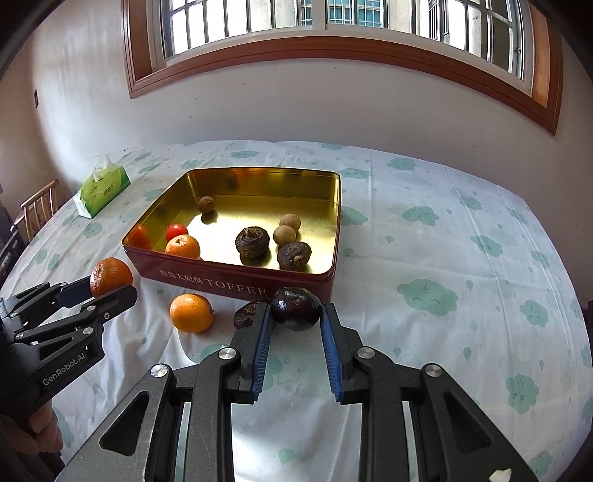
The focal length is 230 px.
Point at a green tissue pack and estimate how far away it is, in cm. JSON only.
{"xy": [110, 180], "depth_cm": 36.6}
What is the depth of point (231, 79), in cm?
53.1
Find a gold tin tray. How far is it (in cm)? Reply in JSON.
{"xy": [250, 196], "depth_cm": 34.1}
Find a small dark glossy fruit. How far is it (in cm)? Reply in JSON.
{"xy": [295, 308], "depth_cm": 11.0}
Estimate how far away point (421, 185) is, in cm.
36.6
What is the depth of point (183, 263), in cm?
19.4
